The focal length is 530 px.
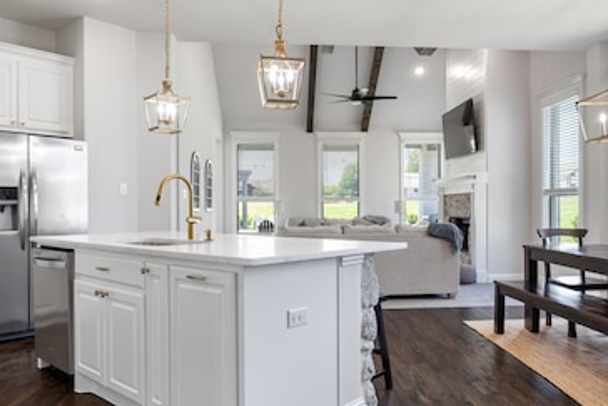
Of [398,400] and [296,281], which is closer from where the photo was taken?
[296,281]

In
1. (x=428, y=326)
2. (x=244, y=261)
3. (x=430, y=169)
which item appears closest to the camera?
(x=244, y=261)

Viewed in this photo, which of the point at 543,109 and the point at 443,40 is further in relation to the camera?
the point at 543,109

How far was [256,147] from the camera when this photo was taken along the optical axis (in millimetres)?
10912

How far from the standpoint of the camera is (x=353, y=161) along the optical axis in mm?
10931

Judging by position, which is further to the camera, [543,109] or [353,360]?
[543,109]

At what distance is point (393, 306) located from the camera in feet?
18.0

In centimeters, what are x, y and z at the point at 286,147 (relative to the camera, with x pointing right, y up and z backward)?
(-34, 113, -1083)

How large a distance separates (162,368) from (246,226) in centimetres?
849

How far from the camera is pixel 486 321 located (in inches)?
189

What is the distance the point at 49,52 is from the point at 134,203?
5.24 feet

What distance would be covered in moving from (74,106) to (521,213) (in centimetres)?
572

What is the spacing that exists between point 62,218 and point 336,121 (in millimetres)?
6957

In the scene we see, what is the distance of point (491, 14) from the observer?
4.67 m

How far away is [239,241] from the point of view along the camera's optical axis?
2931 millimetres

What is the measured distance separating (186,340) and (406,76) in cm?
879

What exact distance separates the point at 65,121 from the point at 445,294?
4.36 m

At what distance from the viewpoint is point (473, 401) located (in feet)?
9.66

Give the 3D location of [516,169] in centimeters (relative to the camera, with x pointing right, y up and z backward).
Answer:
(298, 46, -721)

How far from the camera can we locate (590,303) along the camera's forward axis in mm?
3467

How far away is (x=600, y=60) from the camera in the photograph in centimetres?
549

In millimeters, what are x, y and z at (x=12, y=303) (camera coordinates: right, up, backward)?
(-2353, -813, -4399)

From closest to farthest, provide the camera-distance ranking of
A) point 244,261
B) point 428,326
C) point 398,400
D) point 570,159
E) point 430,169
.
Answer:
point 244,261, point 398,400, point 428,326, point 570,159, point 430,169
